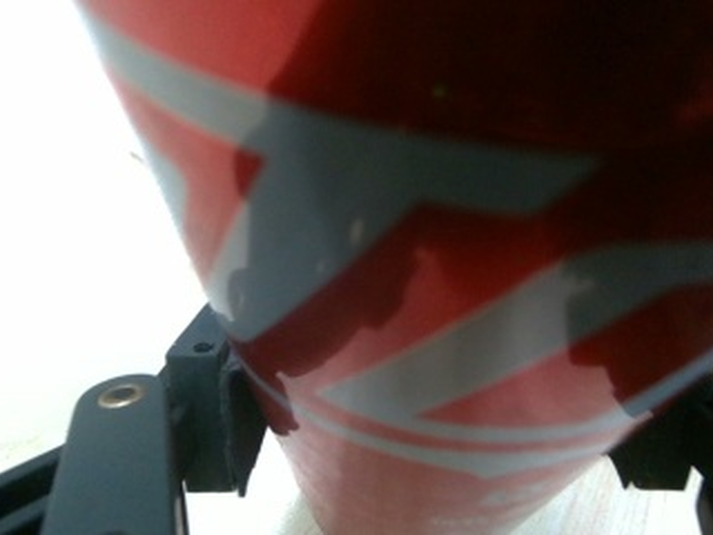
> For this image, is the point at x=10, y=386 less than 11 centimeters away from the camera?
no
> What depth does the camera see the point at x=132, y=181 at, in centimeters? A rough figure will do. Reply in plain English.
The point at x=132, y=181 has a depth from the camera of 22 centimeters.
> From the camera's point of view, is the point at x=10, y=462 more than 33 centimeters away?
no
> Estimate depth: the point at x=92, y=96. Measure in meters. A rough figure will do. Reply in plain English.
Looking through the camera, the point at x=92, y=96 is about 0.25 meters away.
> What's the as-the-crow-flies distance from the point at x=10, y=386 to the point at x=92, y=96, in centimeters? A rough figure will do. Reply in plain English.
From the point at x=10, y=386 to the point at x=92, y=96 it is 16 centimeters.
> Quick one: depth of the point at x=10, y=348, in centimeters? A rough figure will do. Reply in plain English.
From the lens, the point at x=10, y=348 is about 16 centimeters away.
